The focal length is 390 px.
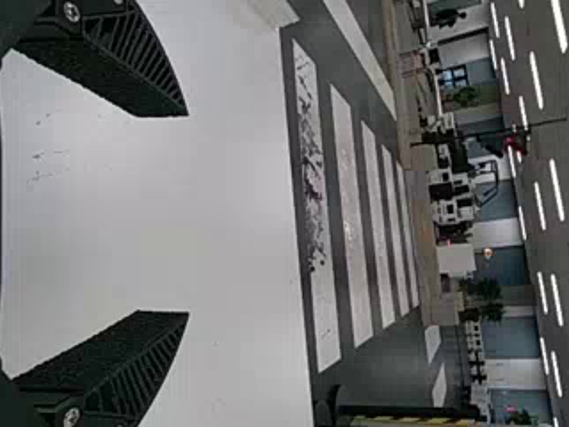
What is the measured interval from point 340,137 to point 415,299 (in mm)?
3388

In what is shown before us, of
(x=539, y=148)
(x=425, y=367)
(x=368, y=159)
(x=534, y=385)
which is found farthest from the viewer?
(x=534, y=385)

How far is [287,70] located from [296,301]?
2236 mm

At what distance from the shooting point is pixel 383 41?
244.98 inches

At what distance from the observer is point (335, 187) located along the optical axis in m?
3.08

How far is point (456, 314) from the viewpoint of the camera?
6.02 metres

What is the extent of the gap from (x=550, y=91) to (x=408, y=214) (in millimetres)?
3718

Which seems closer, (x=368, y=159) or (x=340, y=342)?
(x=340, y=342)

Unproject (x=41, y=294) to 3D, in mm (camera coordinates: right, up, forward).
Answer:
(-155, -52, 264)

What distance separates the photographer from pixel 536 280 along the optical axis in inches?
439.69

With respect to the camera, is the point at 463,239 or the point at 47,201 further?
the point at 463,239

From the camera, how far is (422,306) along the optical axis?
608.1 cm

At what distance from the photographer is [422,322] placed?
5.97 metres

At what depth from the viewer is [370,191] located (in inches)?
161.45

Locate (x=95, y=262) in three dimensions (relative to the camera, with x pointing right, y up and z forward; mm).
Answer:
(-139, -36, 301)

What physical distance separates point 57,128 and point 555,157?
864.1cm

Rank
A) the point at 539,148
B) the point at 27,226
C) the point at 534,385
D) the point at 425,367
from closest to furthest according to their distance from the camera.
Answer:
the point at 27,226 < the point at 425,367 < the point at 539,148 < the point at 534,385

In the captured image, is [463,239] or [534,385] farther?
[534,385]

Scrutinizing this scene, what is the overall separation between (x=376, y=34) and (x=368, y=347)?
182.87 inches

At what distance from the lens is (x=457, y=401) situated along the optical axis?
909.2cm

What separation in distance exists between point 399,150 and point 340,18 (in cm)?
278.5

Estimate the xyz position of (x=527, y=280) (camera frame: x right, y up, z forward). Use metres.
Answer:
(8.153, -2.251, 12.168)

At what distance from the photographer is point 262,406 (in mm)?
457
